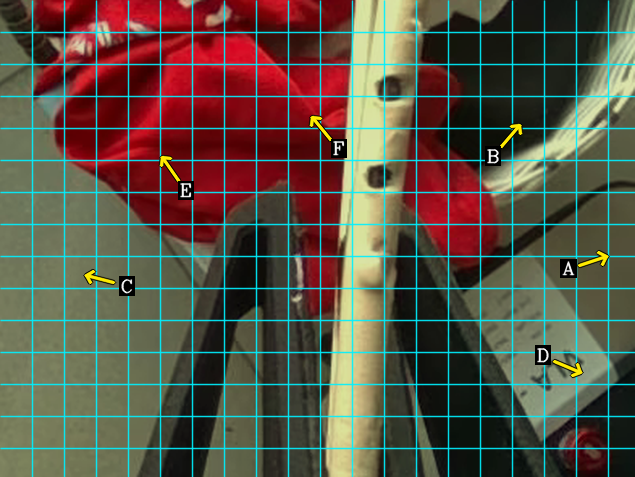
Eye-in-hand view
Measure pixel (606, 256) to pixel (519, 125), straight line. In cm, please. approx. 11.7 centimeters
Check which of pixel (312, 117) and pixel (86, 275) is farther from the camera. pixel (86, 275)
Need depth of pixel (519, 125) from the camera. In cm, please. approx. 61.1 centimeters
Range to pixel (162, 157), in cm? approx. 49.6 centimeters
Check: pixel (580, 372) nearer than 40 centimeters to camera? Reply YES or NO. NO
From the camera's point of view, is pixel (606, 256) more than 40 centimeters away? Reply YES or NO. YES
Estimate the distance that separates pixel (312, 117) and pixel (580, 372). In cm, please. approx. 27.3 centimeters
